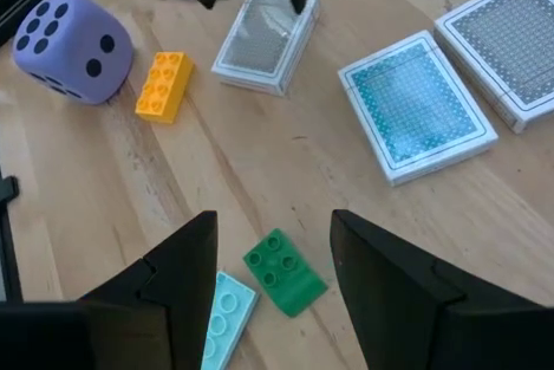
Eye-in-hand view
Q1. the pale teal brick @ <229, 311> or the green brick @ <285, 270> closer to fingers
A1. green brick

Q2. How far is it from the fingertips to the teal card? Report lengths in inches. A rough figure will do.
A2. 7

